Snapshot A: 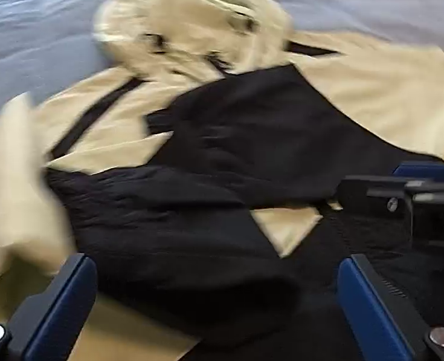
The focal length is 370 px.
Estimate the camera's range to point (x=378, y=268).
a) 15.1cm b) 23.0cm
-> b)
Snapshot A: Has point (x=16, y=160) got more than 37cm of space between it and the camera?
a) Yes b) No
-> b)
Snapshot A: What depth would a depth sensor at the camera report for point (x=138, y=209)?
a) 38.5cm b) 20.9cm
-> b)
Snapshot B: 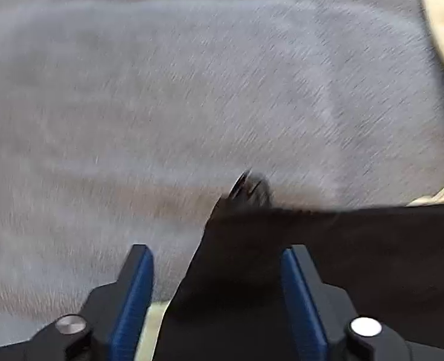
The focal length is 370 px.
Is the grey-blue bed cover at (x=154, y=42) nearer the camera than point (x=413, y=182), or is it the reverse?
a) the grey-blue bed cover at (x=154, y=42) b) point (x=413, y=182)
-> b)
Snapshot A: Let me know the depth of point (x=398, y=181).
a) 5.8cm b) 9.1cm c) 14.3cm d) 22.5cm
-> c)
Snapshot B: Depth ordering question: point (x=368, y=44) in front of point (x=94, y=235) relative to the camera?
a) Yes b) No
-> b)
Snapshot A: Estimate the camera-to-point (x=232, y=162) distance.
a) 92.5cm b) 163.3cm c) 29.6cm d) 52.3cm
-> c)
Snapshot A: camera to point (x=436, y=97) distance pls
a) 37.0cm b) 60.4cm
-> a)
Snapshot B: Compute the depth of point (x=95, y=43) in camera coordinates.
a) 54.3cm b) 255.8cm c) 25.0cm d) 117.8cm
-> c)
